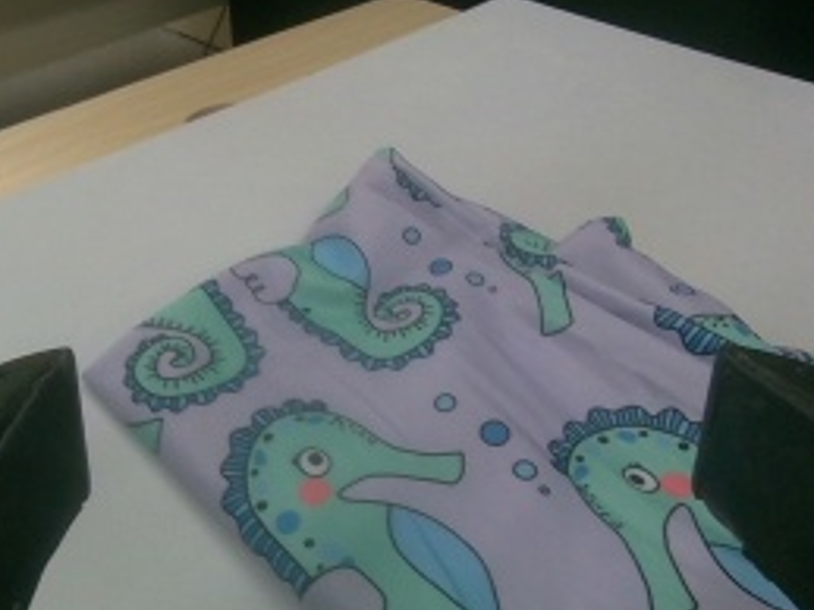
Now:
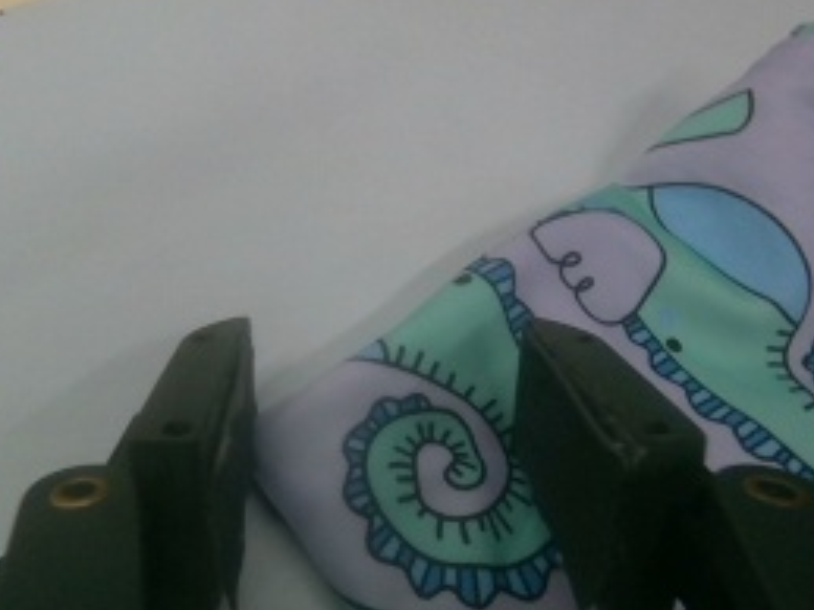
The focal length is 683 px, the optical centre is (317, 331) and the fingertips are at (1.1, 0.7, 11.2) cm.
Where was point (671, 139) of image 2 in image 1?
[320, 216]
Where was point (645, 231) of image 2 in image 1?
[291, 261]
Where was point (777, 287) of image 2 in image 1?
[358, 275]
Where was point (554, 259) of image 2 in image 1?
[242, 278]
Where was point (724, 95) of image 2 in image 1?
[342, 192]
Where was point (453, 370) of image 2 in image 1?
[182, 322]
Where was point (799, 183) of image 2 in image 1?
[367, 225]
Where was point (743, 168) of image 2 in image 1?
[344, 223]
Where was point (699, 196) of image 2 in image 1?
[330, 242]
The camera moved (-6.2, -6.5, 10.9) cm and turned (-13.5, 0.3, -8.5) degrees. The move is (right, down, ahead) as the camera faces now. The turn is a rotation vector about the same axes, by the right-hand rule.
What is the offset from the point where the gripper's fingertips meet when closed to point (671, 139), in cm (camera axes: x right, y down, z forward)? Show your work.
Match in image 1: (320, 216)
Lens distortion: small
With the camera's turn undone = (320, 216) rotated by (13.5, -0.3, 8.5) degrees = (347, 43)
Disparity in x = 347 - 671 = -324 px
Pixels from centre = 347 - 317 = 30 px
Depth = (focal length * move right - pixels from centre * move ahead) / disparity = (683 * (-6.2) - 30 * 10.9) / (-324) = (-4234.6 - 327) / (-324) = -4561.6 / (-324) = 14.1 cm
Right of the camera = (x - centre x) * depth / focal length = (671 - 317) * 14.1 / 683 = 7.3 cm
Down from the camera = (y - centre y) * depth / focal length = (139 - 331) * 14.1 / 683 = -4.0 cm
Offset = (right, down, depth) - fingertips = (7.3, -4.0, 14.1) - (1.1, 0.7, 11.2) = (6.2, -4.7, 2.9) cm
Between the fingers? no
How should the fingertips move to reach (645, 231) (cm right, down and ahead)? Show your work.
Match in image 1: (291, 261)
Lens distortion: small
With the camera's turn undone = (291, 261) rotated by (13.5, -0.3, 8.5) degrees = (310, 88)
Disparity in x = 310 - 645 = -335 px
Pixels from centre = 310 - 317 = -7 px
Depth = (focal length * move right - pixels from centre * move ahead) / disparity = (683 * (-6.2) - (-7) * 10.9) / (-335) = (-4234.6 - (-76.3)) / (-335) = -4158.3 / (-335) = 12.4 cm
Right of the camera = (x - centre x) * depth / focal length = (645 - 317) * 12.4 / 683 = 6.0 cm
Down from the camera = (y - centre y) * depth / focal length = (231 - 331) * 12.4 / 683 = -1.8 cm
Offset = (right, down, depth) - fingertips = (6.0, -1.8, 12.4) - (1.1, 0.7, 11.2) = (4.9, -2.5, 1.2) cm
Between the fingers? no
